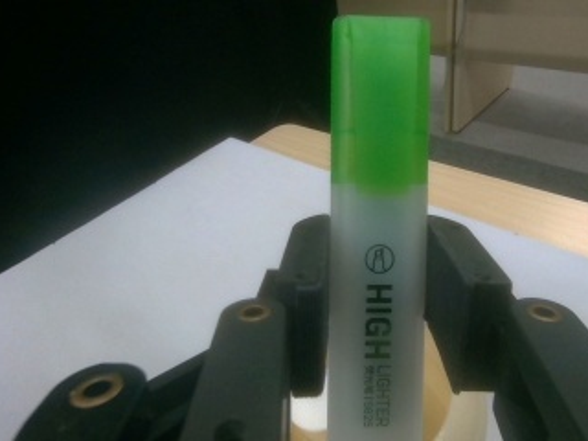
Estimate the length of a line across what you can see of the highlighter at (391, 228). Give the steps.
Real span ≈ 2.0 cm
Edge pixels: (331, 228), (425, 229)
Span in pixels = √((425 − 331)² + (229 − 228)²) = 94 px
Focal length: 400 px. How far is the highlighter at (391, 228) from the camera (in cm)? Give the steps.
Depth = focal length × real span / span in pixels = 400 × 2.0 / 94 = 8.5 cm
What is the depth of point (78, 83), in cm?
59.2
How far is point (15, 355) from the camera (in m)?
0.314
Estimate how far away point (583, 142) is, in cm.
160.5
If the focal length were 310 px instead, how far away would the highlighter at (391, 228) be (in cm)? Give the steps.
Depth = focal length × real span / span in pixels = 310 × 2.0 / 94 = 6.6 cm
